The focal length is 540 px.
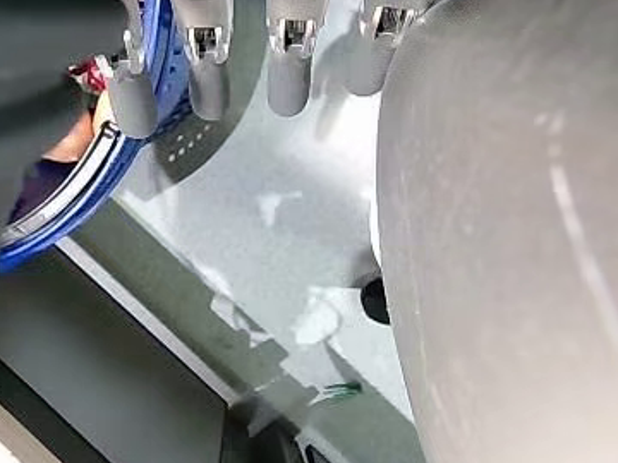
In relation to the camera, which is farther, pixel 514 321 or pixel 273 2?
pixel 273 2

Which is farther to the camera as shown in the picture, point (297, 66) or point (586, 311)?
point (297, 66)

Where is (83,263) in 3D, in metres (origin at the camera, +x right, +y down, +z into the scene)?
(-0.335, 0.046, 0.776)

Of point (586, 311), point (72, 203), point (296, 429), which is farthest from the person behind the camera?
point (296, 429)

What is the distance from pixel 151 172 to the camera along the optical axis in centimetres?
72.6

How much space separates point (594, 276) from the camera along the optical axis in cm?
9.2

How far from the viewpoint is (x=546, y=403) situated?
9.4 cm

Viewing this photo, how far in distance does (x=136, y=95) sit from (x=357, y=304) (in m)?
0.623

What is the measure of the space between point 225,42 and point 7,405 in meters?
0.337

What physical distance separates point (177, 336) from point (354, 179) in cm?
34.5

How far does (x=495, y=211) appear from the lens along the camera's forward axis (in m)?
0.111

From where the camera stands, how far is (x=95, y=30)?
5.6 centimetres

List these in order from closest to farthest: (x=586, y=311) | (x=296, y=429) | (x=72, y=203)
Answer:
(x=586, y=311) → (x=72, y=203) → (x=296, y=429)

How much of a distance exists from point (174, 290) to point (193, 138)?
0.222 meters

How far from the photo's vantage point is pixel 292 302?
2.496 feet

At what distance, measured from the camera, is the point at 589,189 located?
0.096 m

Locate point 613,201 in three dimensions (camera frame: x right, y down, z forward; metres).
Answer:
(0.047, -0.005, 0.093)

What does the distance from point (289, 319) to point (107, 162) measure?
44.8cm

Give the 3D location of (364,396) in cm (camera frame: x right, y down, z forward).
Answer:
(7.7, 23.4, 78.8)

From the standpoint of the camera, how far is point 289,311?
2.508 ft

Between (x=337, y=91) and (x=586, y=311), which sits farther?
(x=337, y=91)

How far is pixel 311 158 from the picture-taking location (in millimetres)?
708

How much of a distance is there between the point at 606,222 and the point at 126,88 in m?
0.124
